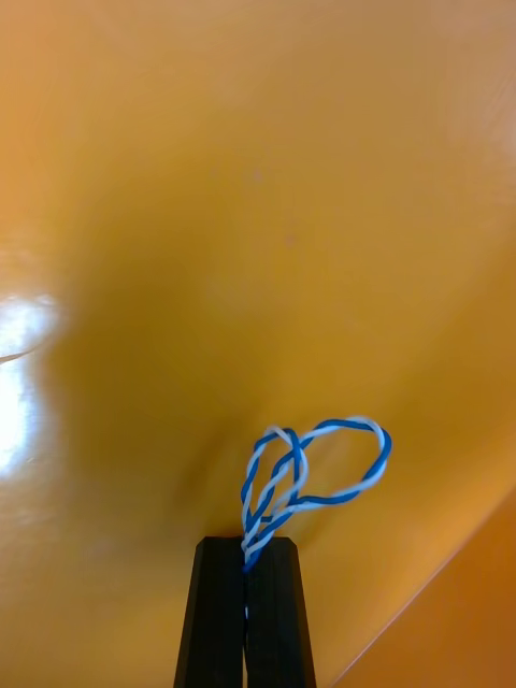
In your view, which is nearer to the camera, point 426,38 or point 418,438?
point 426,38

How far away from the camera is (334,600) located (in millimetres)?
121

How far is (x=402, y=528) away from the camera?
0.366 ft

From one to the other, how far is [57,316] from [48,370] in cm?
1.1

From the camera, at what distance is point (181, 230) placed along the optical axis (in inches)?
2.81

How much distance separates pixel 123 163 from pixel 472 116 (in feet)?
0.188

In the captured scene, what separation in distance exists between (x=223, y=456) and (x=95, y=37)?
7.7 centimetres

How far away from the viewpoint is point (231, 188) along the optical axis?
70mm

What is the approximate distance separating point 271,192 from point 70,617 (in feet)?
0.384

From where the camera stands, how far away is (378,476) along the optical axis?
102mm

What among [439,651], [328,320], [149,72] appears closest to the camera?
[149,72]

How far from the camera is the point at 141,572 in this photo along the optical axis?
0.106 metres

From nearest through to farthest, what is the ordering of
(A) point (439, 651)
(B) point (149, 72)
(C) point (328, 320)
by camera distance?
1. (B) point (149, 72)
2. (C) point (328, 320)
3. (A) point (439, 651)

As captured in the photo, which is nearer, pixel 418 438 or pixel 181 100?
pixel 181 100

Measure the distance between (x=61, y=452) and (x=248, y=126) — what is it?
0.072 m

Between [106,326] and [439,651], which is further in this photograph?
[439,651]

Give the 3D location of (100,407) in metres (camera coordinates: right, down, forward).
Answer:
(-0.029, 0.013, 0.084)

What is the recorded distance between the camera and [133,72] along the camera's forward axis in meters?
0.061

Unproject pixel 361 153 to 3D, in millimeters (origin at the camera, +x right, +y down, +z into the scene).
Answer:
(19, -31, 69)

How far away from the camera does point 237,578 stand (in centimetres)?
9.1

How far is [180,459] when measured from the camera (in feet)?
0.302

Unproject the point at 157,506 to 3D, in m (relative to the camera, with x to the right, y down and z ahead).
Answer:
(-0.021, 0.038, 0.097)

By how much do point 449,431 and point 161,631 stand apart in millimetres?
95
